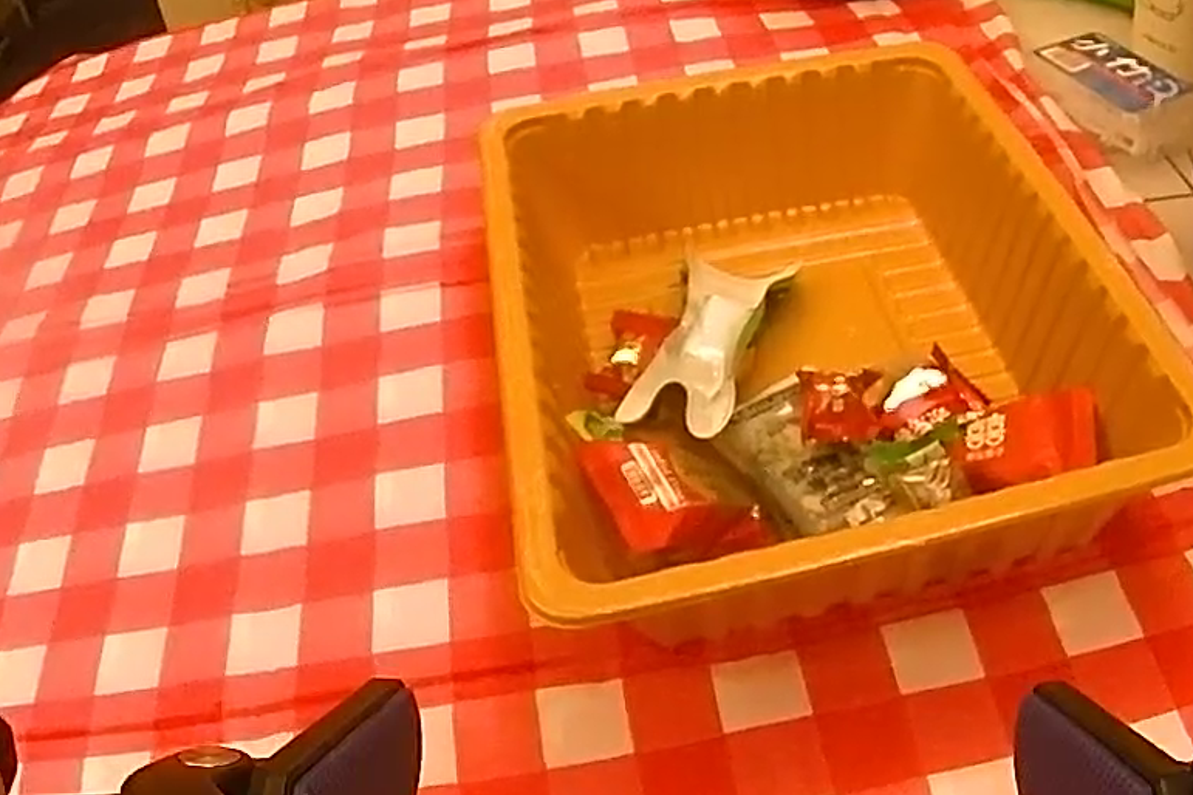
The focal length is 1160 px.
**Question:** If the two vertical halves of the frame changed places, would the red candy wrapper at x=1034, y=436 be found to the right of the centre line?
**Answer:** no

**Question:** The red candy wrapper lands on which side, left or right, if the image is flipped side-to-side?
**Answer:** left

